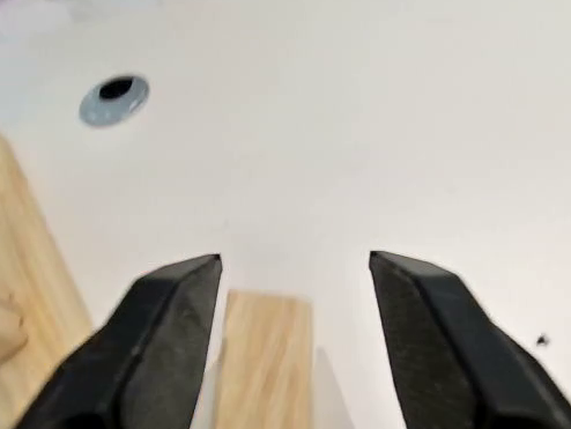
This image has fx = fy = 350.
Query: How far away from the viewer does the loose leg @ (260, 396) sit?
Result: 120 mm.
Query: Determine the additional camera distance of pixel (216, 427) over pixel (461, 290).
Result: 49 mm.
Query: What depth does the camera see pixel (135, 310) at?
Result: 64 mm.
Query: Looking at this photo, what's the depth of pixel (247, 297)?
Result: 143 mm.
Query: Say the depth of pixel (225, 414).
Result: 118 mm.
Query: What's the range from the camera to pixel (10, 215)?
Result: 204 mm.
